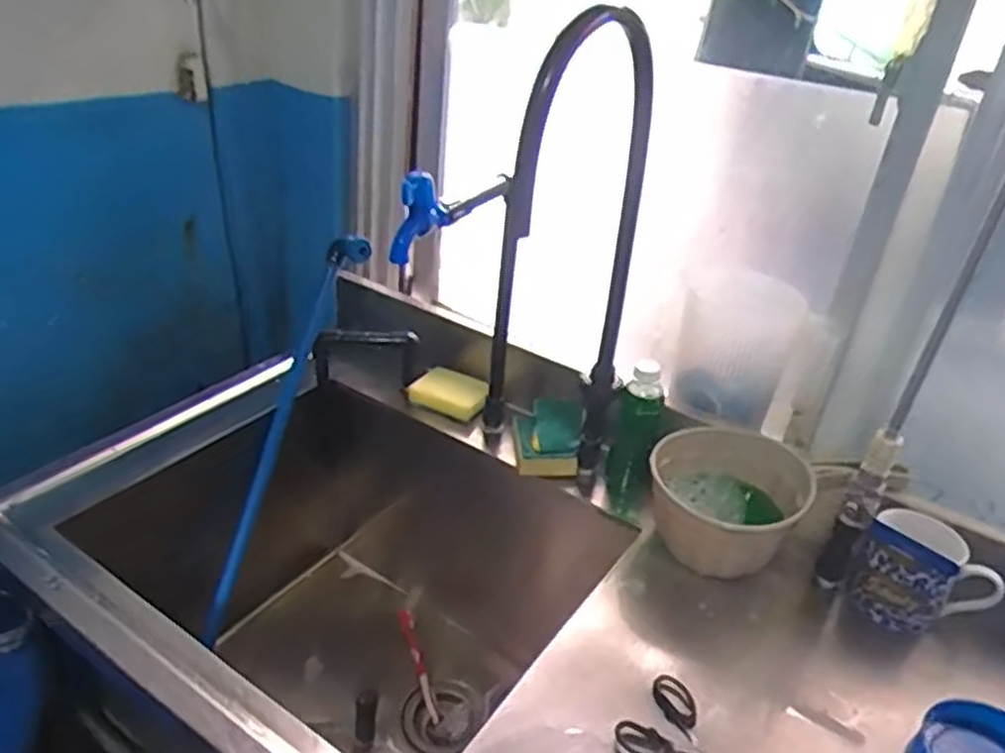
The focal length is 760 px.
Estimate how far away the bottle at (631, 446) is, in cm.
89.9
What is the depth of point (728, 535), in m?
0.790
